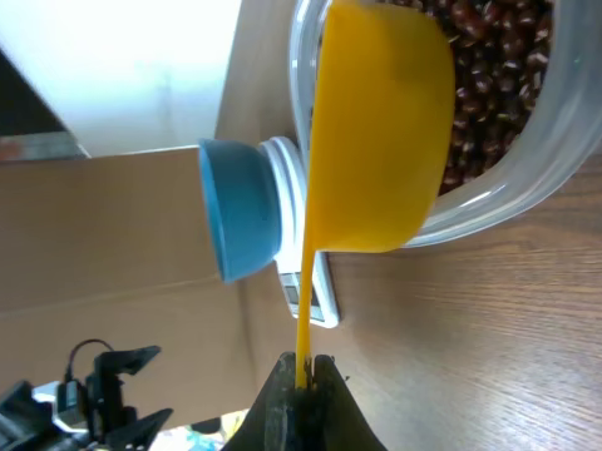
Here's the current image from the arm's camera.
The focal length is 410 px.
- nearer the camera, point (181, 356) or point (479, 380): point (479, 380)
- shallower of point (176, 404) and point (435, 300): point (435, 300)
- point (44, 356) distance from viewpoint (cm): 111
